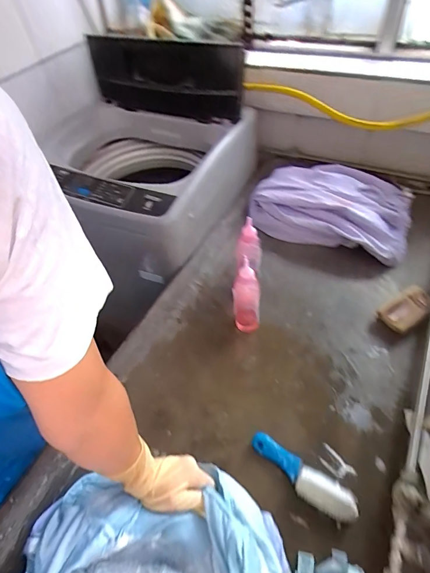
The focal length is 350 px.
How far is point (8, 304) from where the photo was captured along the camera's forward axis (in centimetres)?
22.8

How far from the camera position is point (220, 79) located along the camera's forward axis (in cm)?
85.2

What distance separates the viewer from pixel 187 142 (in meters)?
1.012

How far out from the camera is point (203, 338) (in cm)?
71.8

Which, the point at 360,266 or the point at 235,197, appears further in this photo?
the point at 235,197

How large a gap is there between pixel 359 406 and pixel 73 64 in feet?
3.687

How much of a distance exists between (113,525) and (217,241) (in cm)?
61.1

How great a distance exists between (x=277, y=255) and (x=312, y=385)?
35.1cm

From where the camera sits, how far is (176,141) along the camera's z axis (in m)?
1.031

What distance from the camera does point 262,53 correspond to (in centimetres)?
95.6

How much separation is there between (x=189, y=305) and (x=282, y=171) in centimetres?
43.6

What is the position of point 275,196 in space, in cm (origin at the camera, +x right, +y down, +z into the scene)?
(14.6, -21.8, 85.1)

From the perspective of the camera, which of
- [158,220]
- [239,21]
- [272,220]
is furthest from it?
[239,21]

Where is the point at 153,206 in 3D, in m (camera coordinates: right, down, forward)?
(-0.133, -0.173, 0.756)

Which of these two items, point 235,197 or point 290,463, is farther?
point 235,197

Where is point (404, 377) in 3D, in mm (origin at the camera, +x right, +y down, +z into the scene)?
(338, 162, 628)

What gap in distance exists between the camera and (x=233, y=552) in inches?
16.00

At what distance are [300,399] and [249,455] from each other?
131mm

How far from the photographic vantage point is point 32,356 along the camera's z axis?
256 mm

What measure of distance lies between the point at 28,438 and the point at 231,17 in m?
1.100

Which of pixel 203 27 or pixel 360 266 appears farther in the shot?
pixel 203 27

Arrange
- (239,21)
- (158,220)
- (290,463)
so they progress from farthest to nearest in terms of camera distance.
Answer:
(239,21)
(158,220)
(290,463)

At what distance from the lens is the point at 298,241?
0.868 meters
